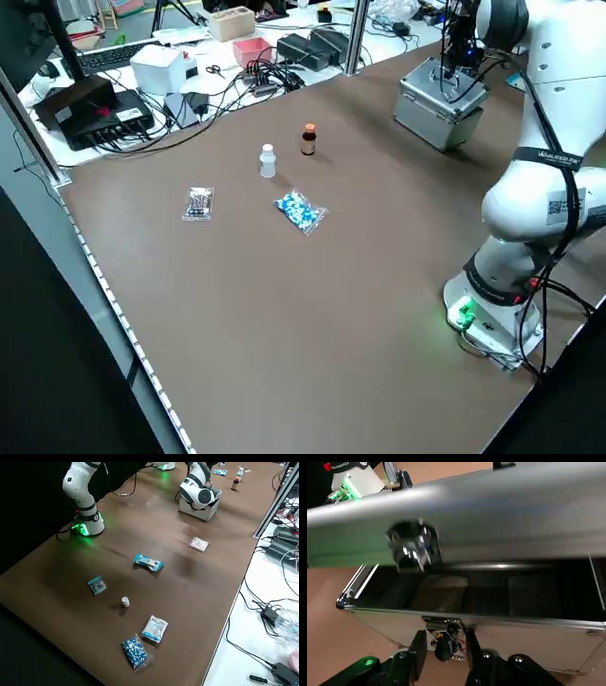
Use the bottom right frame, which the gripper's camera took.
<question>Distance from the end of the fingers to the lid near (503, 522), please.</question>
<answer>around 10.6 cm</answer>
